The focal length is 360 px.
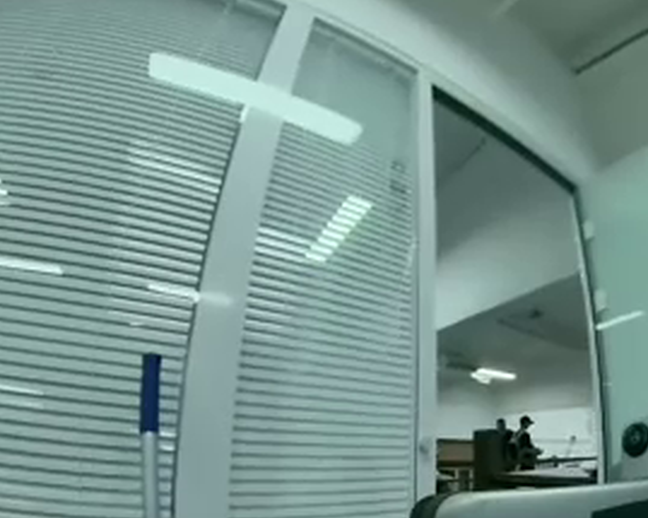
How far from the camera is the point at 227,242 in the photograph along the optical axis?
76.9cm

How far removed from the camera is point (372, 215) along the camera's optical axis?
961 mm

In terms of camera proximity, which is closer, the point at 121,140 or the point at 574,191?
the point at 121,140

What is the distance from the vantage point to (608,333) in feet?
4.004

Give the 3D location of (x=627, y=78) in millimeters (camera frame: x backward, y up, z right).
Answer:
(-1955, 1374, 1910)

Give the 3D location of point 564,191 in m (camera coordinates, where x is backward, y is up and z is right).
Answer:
(-1.650, 0.408, 1.186)

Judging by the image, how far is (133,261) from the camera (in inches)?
27.28

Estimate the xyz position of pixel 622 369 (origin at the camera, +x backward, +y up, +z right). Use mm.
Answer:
(-1106, -376, 1189)

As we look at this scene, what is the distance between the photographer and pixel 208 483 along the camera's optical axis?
1.802 ft

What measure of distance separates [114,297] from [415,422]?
68.0 cm

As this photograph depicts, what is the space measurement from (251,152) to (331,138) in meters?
0.240

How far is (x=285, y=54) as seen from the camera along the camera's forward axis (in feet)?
3.551

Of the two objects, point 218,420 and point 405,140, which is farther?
point 405,140

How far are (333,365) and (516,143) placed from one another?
4.349 feet

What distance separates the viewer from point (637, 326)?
1108 mm

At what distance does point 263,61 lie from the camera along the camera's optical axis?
1043mm

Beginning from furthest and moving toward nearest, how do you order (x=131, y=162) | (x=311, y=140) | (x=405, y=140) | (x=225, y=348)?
1. (x=405, y=140)
2. (x=311, y=140)
3. (x=131, y=162)
4. (x=225, y=348)

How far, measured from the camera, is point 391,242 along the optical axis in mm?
949

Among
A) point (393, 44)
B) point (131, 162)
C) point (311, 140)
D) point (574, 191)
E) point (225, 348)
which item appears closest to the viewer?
point (225, 348)

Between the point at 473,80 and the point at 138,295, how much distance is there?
4.970ft

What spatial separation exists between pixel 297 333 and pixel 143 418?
33.7 centimetres

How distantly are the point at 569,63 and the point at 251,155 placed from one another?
276.9 cm

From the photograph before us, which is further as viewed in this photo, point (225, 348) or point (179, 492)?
point (225, 348)
